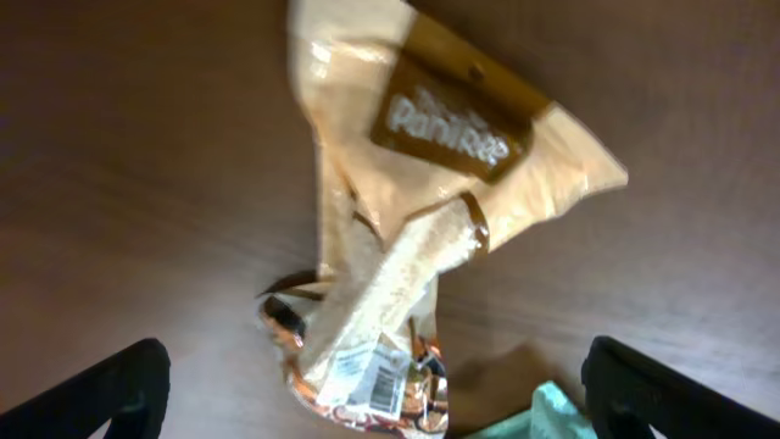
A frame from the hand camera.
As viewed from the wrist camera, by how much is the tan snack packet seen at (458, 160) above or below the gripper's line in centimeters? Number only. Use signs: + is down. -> -2.2
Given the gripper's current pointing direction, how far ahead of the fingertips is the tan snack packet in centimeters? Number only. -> 8.8
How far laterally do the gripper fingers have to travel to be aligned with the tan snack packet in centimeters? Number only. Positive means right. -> 2.9
